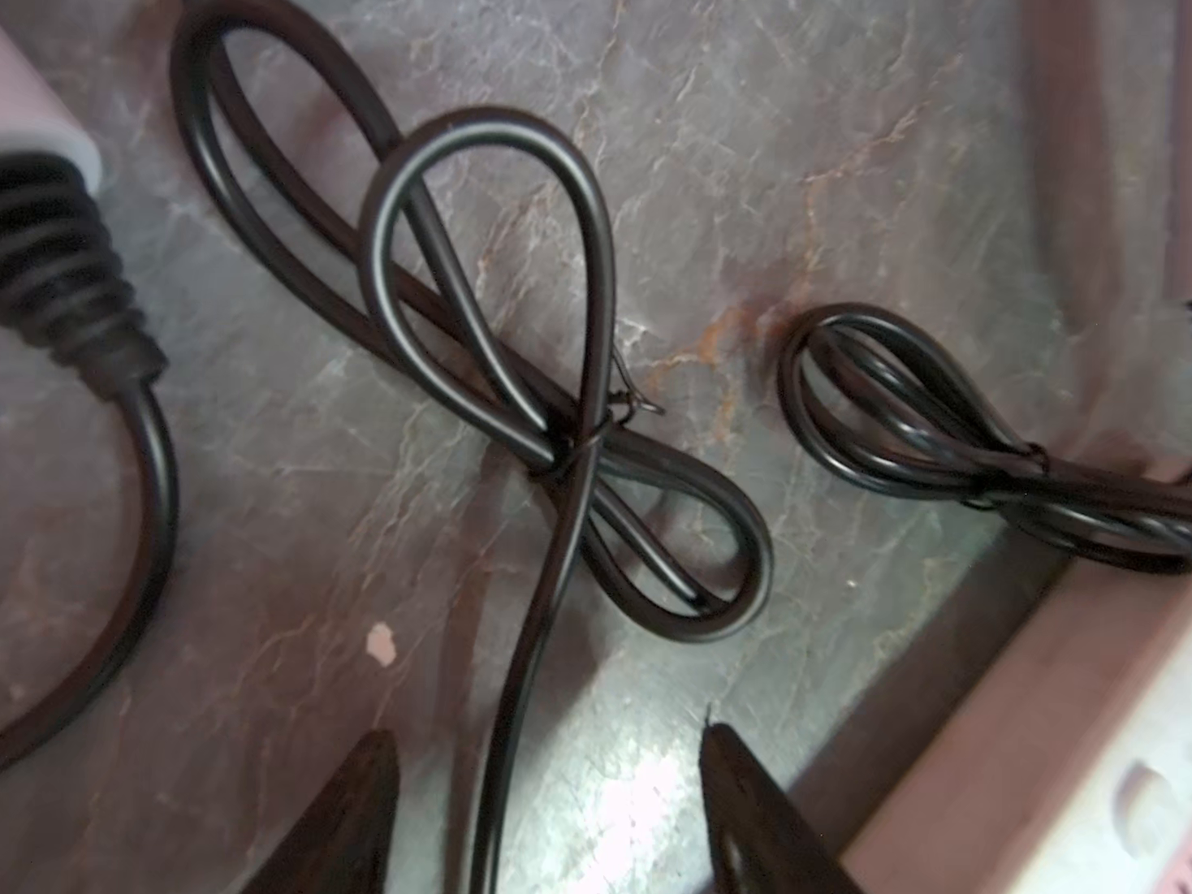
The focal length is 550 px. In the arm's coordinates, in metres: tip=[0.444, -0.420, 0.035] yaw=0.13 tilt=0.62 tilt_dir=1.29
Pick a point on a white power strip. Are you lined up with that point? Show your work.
White power strip: at (1077, 815)
Where the gripper would land if it went straight down: (526, 716)
Error right in the picture ≈ 0.110 m
Error up in the picture ≈ -0.021 m
Picture right, in the arm's axes = (cos(yaw), sin(yaw)) = (cos(0.13), sin(0.13)) = (0.992, 0.130)
Picture up, in the arm's axes = (-sin(yaw), cos(yaw)) = (-0.130, 0.992)
Move = error right · picture right + error up · picture up = 0.110 · (0.992, 0.130) + (-0.021) · (-0.130, 0.992) = (0.112, -0.007) m
New position = tip + move = (0.444, -0.420) + (0.112, -0.007) = (0.556, -0.427) m
Distance to move = √(0.112² + (-0.007)²) = 0.112 m
Lined up (within 0.02 m)? 0.112 ≥ 0.02, so no
